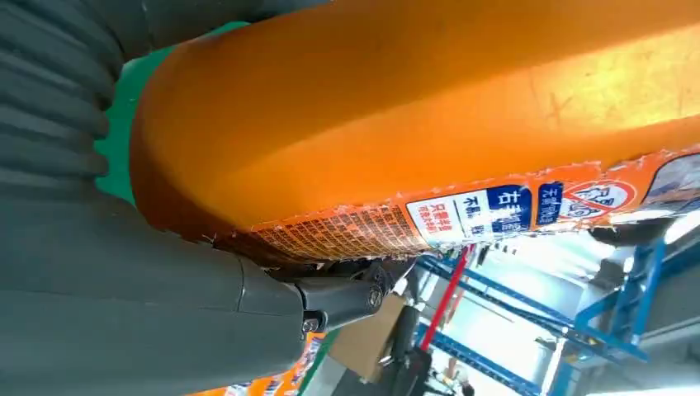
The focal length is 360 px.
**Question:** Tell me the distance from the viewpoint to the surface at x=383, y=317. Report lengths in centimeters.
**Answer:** 88 centimeters

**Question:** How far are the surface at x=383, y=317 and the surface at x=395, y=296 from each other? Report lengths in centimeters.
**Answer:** 6 centimeters

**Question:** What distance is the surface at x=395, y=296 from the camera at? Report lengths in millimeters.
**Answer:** 903 millimeters

